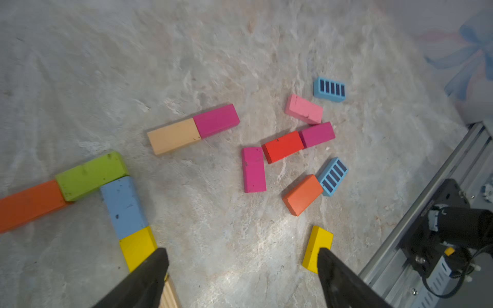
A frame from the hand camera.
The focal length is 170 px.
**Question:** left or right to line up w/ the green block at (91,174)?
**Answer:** left

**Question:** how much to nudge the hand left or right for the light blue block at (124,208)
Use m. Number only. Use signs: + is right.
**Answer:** -0.136

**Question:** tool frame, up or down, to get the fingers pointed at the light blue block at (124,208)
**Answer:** down

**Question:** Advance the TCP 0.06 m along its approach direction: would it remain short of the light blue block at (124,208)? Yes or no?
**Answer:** Yes.

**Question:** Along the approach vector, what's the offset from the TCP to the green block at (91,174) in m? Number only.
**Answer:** 0.103

